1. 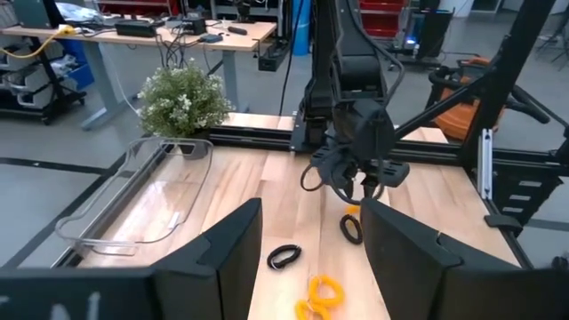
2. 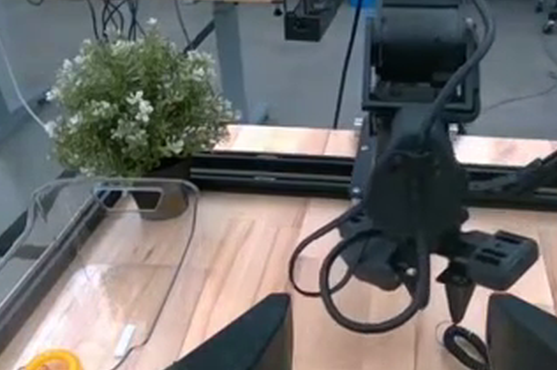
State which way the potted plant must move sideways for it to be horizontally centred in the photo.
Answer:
right
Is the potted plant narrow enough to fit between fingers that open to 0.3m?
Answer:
Yes
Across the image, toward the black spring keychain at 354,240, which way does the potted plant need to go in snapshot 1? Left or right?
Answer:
right
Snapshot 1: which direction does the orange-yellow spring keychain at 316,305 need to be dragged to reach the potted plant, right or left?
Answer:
left
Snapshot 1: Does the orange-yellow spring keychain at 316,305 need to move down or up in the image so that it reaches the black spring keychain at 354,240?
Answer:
up
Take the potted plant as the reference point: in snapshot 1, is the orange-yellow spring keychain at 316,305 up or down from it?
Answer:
down
